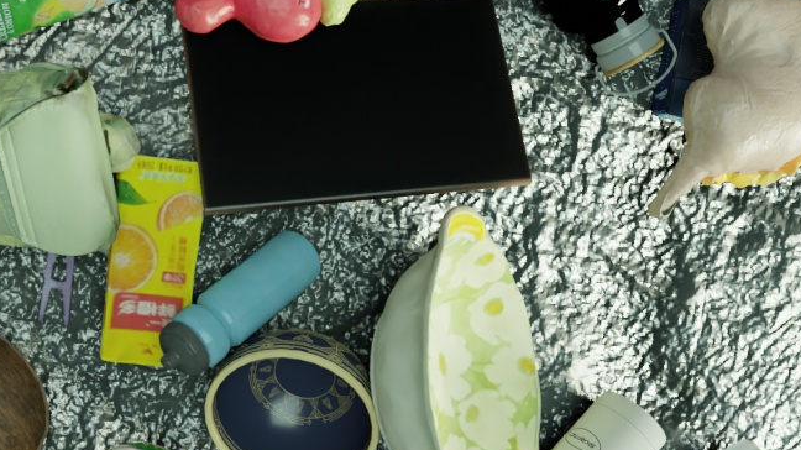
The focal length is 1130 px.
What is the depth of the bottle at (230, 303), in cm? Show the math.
Opposite edges: (164, 366), (311, 243)
Physical size ≈ 12.3 cm
Apparent size = √((311 - 164)² + (366 - 243)²) = 192 px
Depth = focal length · physical size / apparent size = 1130 · 12.3 / 192 = 72.4 cm
